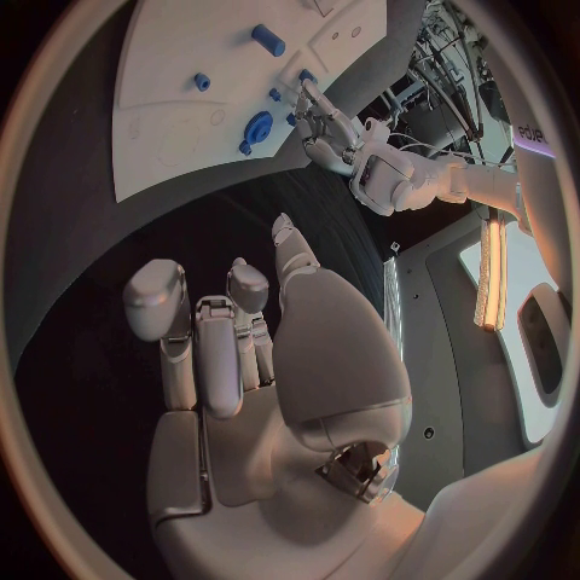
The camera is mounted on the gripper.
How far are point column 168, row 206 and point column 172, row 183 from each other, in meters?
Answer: 0.052
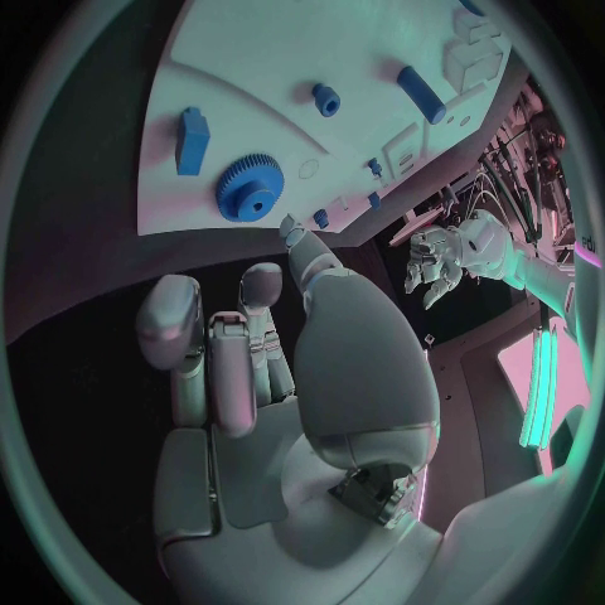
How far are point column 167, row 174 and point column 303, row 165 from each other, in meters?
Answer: 0.121
